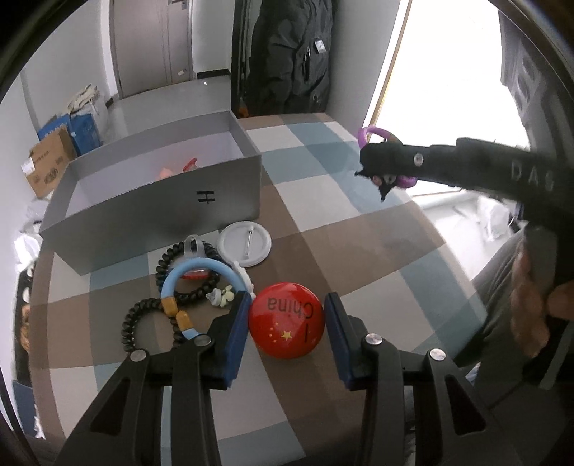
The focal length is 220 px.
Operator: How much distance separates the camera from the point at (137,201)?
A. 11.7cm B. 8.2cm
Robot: A
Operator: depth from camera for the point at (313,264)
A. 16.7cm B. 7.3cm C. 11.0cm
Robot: A
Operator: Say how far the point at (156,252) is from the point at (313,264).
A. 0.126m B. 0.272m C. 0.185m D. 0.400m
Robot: A
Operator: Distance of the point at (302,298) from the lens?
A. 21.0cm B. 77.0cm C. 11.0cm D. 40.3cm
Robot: C
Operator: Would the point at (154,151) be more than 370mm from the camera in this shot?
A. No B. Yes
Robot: A
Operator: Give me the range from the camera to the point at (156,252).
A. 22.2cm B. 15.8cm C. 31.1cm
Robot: B
